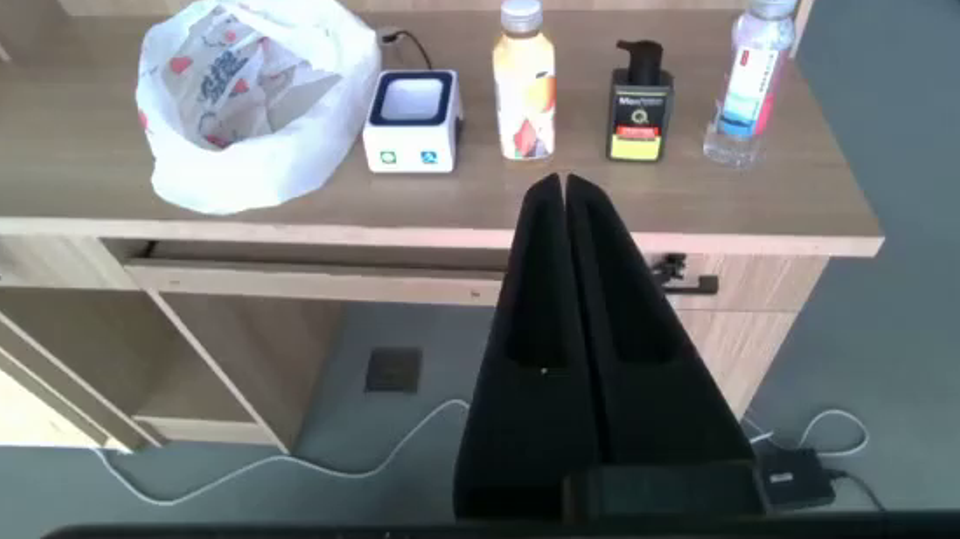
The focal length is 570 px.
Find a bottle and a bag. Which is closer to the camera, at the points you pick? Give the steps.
Bottle: at (765, 25), depth: about 50.8 cm
Bag: at (260, 60), depth: about 74.7 cm
Compare the depths: 50.8 < 74.7
Answer: bottle
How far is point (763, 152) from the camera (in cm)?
64.3
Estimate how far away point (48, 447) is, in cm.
115.0
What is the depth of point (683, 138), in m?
0.663
